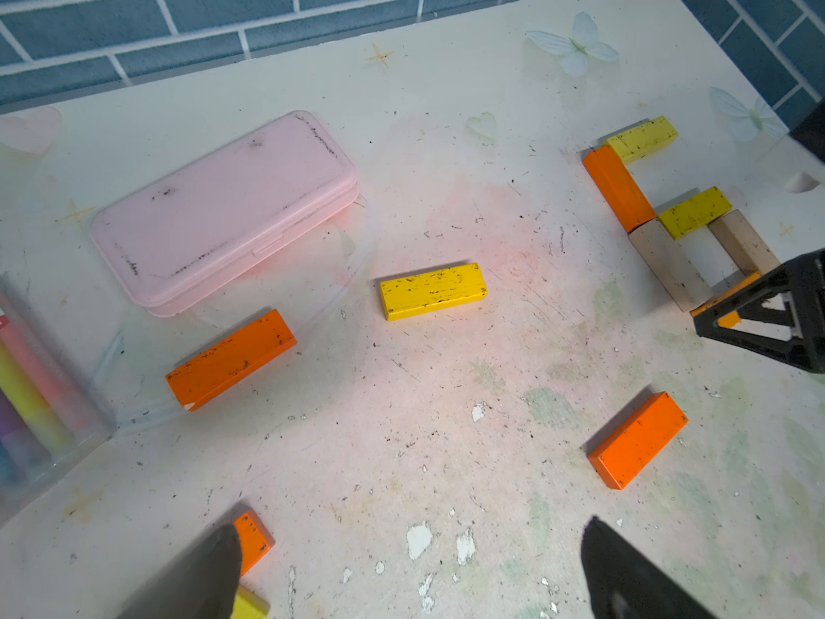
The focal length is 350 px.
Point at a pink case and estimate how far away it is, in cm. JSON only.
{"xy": [179, 237], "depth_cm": 26.1}
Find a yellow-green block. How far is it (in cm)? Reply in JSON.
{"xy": [444, 289], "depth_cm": 29.4}
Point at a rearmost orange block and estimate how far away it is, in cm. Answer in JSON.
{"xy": [629, 205], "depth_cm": 34.4}
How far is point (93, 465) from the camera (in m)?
0.239
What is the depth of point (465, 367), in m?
0.291
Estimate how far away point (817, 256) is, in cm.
19.7
